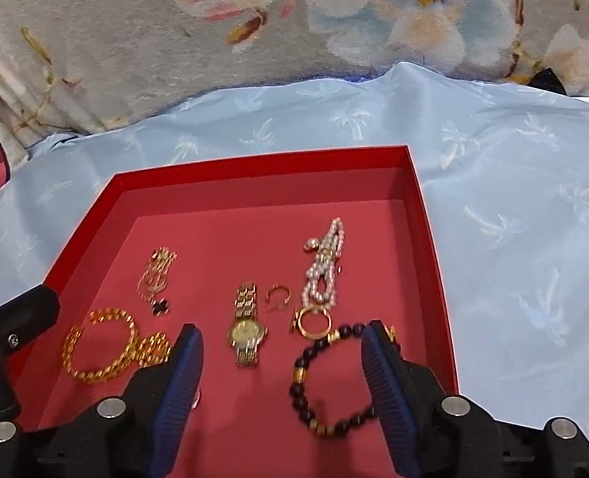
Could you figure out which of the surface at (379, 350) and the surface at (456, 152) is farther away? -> The surface at (456, 152) is farther.
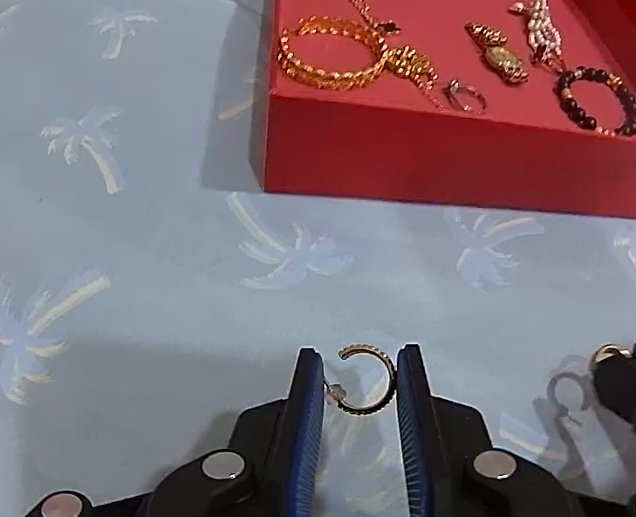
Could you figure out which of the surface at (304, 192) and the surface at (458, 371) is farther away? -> The surface at (304, 192) is farther.
